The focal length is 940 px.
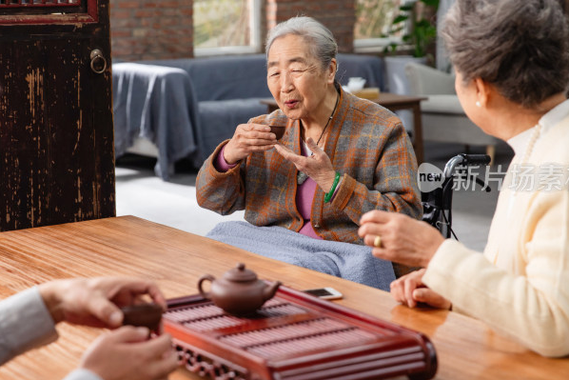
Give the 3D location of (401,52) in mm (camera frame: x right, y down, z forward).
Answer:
(1220, -1436, 9913)

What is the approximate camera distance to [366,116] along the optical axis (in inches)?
107

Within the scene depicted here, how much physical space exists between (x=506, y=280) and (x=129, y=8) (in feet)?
23.0

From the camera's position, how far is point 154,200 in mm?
6176

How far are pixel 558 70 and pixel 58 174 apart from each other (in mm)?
2028

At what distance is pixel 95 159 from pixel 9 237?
0.85 metres

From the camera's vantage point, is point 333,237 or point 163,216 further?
point 163,216

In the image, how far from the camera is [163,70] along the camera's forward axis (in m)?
7.09

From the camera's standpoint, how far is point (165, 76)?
702 centimetres

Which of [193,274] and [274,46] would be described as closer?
[193,274]

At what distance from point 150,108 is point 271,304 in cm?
565

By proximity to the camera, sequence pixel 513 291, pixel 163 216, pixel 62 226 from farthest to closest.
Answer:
pixel 163 216 → pixel 62 226 → pixel 513 291

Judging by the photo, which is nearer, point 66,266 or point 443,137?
point 66,266

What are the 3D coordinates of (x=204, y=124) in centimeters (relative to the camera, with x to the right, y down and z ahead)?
(-63, -51, 737)

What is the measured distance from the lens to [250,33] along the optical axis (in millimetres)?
9085

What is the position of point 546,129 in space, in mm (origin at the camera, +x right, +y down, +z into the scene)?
(440, -102, 1601)

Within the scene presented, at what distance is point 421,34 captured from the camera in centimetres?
913

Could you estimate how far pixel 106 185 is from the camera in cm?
329

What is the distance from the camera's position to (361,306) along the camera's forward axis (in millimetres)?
1773

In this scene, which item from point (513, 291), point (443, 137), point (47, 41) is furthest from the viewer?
point (443, 137)

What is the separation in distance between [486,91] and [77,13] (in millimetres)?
1886

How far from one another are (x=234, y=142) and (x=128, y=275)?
0.74 meters

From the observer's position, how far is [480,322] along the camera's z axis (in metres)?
1.69
